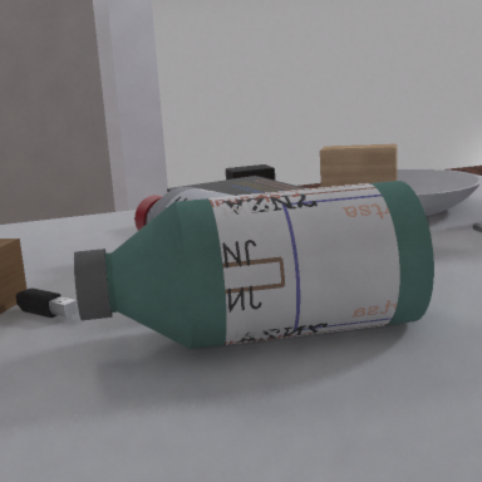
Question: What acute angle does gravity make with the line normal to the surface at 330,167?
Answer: 90°

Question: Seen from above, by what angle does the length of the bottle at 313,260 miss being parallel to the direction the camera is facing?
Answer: 81°

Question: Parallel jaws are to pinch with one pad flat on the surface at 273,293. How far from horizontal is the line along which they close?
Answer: 4°

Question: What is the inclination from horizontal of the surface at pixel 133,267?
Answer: 64°

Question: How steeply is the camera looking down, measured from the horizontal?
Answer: 14°

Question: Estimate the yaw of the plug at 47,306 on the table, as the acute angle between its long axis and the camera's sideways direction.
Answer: 35°

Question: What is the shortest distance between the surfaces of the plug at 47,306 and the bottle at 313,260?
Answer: 3.9 cm

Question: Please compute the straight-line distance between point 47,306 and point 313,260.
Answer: 15.0 cm

